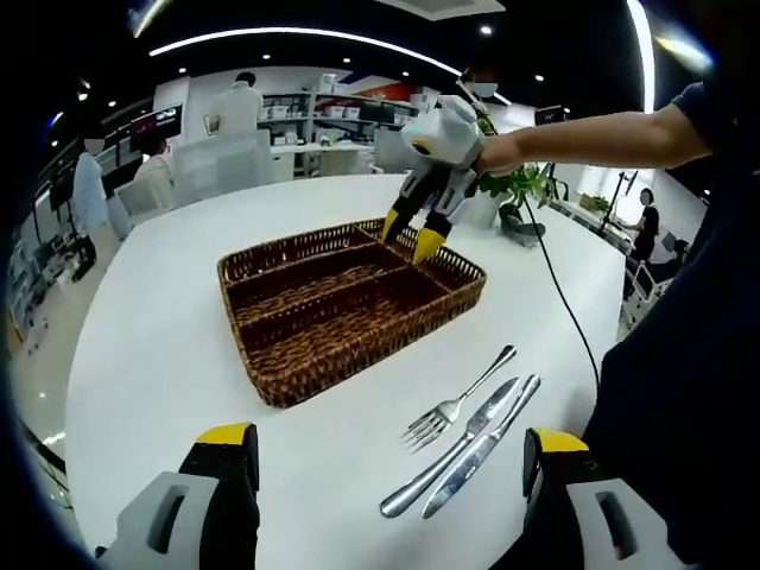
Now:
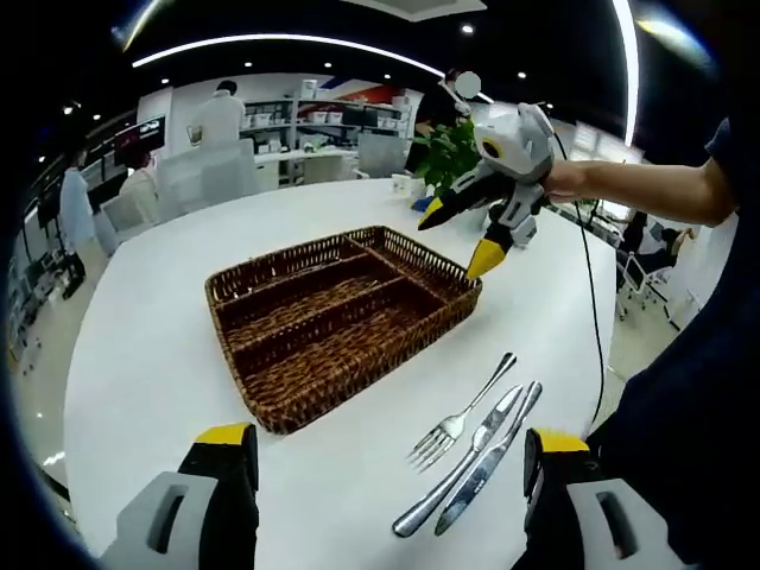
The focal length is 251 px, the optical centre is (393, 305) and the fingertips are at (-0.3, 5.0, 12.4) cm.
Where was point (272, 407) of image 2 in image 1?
[273, 377]
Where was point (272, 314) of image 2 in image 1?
[280, 295]
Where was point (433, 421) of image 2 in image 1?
[430, 405]
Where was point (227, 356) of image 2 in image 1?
[234, 330]
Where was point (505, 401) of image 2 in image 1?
[502, 392]
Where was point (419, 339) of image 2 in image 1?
[421, 325]
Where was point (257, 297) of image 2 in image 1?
[266, 278]
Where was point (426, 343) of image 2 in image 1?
[428, 330]
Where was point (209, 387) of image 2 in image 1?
[215, 364]
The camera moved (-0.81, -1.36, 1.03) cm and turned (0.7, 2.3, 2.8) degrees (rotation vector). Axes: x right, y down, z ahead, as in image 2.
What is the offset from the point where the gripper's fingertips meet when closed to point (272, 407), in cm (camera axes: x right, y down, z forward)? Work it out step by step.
Match in image 1: (273, 377)
Lens distortion: too large to triangulate
Estimated depth ≈ 17.0 cm
Right of the camera ≈ -9.6 cm
Down from the camera ≈ 8.1 cm
From the fingertips = (right, down, depth) − fingertips = (-9.6, 8.1, 17.0) − (-0.3, 5.0, 12.4) = (-9.3, 3.1, 4.6) cm
Is that point where the fingertips would close? no
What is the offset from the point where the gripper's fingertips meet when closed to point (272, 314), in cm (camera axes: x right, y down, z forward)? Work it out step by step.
Match in image 1: (280, 295)
Lens distortion: too large to triangulate
Estimated depth ≈ 31.1 cm
Right of the camera ≈ -16.4 cm
Down from the camera ≈ 1.1 cm
From the fingertips = (right, down, depth) − fingertips = (-16.4, 1.1, 31.1) − (-0.3, 5.0, 12.4) = (-16.1, -3.9, 18.7) cm
Is that point where the fingertips would close? no
